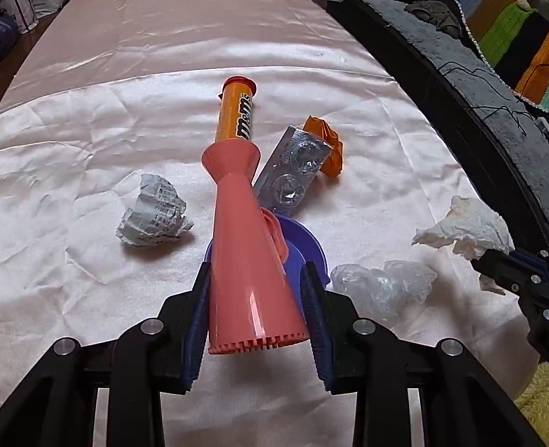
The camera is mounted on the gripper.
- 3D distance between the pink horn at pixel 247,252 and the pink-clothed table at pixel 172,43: 346 millimetres
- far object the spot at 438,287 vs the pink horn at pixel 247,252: the spot at 438,287
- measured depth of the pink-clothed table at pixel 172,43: 321 millimetres
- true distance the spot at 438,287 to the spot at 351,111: 197 millimetres
